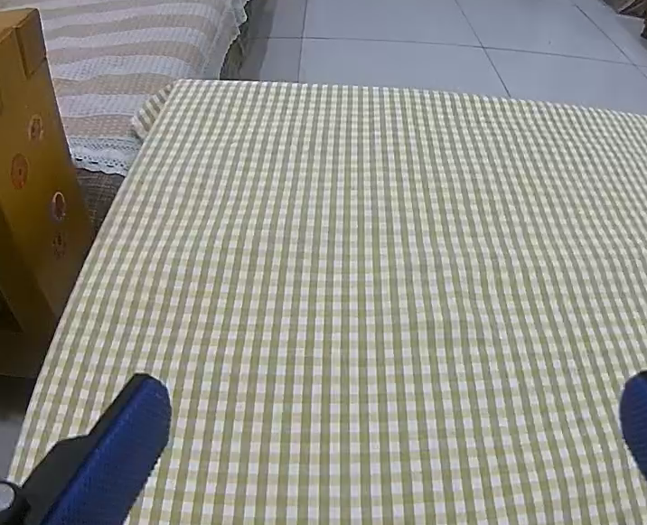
From the camera's viewpoint, the closer of the green-checked cloth seen at <411, 304> and the striped sofa seen at <113, 6> is the green-checked cloth.
Taking depth into account, the striped sofa seen at <113, 6> and the green-checked cloth seen at <411, 304> are 799 mm apart.
Looking through the camera, the point at <89, 511> is about 80 mm away.
The offset in depth of the point at <285, 93> relative to the point at <587, 414> is 218 mm.
Depth-wise, of the point at <417, 23> and the point at <234, 20>, the nearer is the point at <234, 20>.
In camera coordinates, the point at <198, 463> has a depth of 247 mm.
In camera coordinates, the point at <567, 351> has a depth of 297 mm.
